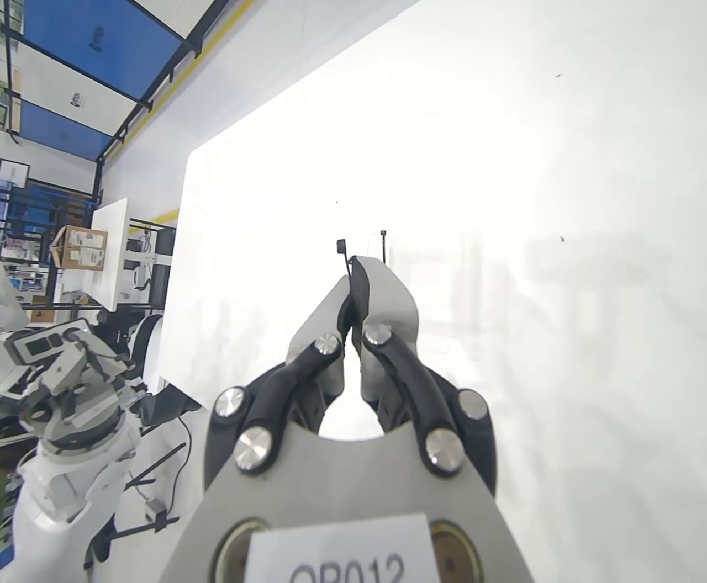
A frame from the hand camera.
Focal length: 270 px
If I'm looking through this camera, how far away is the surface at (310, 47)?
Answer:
54.0 inches.
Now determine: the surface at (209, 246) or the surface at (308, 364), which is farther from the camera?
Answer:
The surface at (209, 246), I'd say.
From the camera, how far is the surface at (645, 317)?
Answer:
Looks like 6.5 inches.
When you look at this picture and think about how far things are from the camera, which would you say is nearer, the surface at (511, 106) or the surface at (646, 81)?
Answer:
I'd say the surface at (646, 81).
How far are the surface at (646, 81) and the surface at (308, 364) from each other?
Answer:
approx 11.6 inches
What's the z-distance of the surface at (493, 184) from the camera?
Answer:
About 9.0 inches.
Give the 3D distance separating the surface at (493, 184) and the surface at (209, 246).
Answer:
Looks like 21.3 inches.
